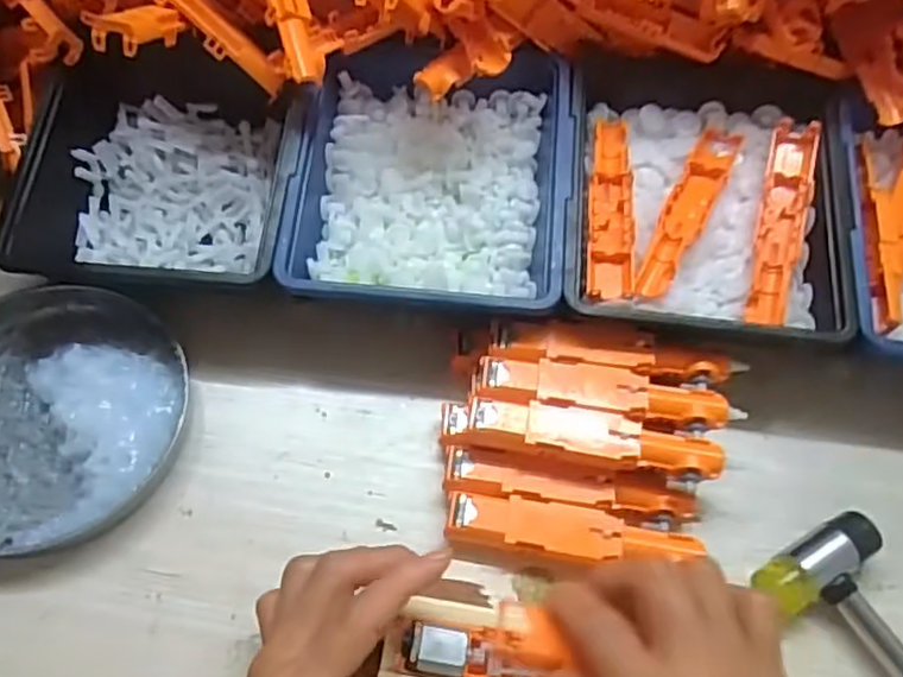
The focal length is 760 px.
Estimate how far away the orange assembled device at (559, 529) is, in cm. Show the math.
Opposite edges: (447, 514), (706, 554)
True span ≈ 12.4 cm
Span in the image = √((706 − 447)² + (554 − 514)²) = 262 px
Distance = focal length × true span ÷ span in the image = 760 × 12.4 ÷ 262 = 36.0 cm
